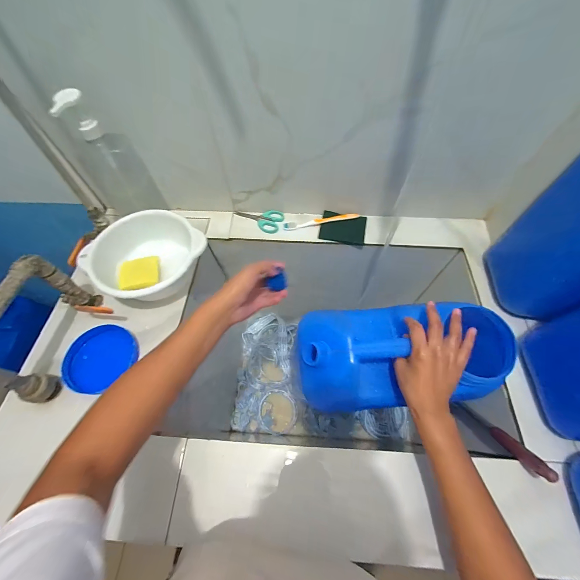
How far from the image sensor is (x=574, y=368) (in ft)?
1.342

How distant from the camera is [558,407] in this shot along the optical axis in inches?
16.72

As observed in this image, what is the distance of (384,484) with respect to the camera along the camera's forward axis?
0.397 meters

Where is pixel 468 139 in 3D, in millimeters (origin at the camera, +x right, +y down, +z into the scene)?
(365, -307, 560)

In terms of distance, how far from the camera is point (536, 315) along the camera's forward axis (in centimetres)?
45.9

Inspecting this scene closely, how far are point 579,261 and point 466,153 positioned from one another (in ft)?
1.003

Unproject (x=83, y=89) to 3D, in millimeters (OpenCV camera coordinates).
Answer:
(-349, -338, 463)

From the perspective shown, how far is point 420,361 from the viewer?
1.211 ft

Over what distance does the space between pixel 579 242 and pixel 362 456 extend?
44.0 cm

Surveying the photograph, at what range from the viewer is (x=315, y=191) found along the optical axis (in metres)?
0.607

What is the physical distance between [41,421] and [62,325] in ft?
0.564

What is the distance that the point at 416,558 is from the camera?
35.8 centimetres

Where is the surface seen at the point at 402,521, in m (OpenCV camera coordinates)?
(0.157, 0.321, 0.381)

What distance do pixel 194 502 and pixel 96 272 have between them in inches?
17.24

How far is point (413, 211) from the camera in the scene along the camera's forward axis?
0.677 meters

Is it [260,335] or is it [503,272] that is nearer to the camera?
[503,272]

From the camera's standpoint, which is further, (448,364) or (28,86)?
(28,86)

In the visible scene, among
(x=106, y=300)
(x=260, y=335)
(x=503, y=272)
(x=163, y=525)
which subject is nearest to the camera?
(x=163, y=525)

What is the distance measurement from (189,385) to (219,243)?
0.406 metres

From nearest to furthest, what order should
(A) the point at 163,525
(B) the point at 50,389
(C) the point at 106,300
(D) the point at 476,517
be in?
(D) the point at 476,517, (A) the point at 163,525, (B) the point at 50,389, (C) the point at 106,300

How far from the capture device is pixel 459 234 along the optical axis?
607 mm

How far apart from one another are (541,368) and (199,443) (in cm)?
56.8

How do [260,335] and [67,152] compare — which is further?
[260,335]
